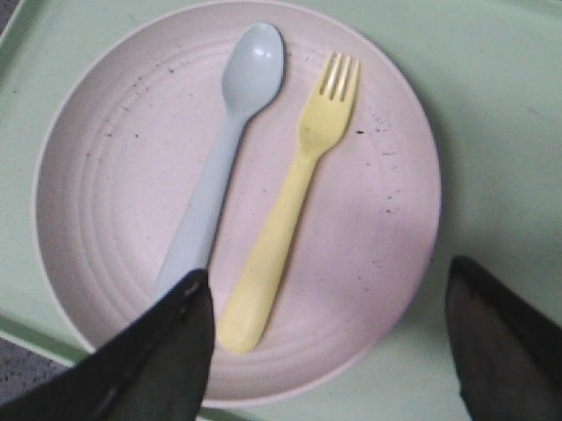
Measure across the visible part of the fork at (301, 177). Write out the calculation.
True span ~ 15.9 cm
Edge pixels: (232, 351), (350, 56)
Span in pixels = sqrt((350 - 232)**2 + (351 - 56)**2) = 318 px
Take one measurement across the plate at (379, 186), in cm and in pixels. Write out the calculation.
True span ~ 19.4 cm
Edge pixels: (62, 110), (418, 283)
Span in pixels = sqrt((418 - 62)**2 + (283 - 110)**2) = 396 px
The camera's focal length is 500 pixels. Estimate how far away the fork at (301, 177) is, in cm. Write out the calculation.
Depth = focal length * true span / span in pixels = 500 * 15.9 / 318 = 25.0 cm
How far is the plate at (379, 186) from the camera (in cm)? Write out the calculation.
Depth = focal length * true span / span in pixels = 500 * 19.4 / 396 = 24.5 cm
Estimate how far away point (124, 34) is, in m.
0.293
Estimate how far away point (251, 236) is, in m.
0.260
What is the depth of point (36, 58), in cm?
29.1
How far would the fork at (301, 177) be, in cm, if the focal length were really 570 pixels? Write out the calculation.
Depth = focal length * true span / span in pixels = 570 * 15.9 / 318 = 28.5 cm
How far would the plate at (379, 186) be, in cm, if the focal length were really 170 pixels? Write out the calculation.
Depth = focal length * true span / span in pixels = 170 * 19.4 / 396 = 8.3 cm
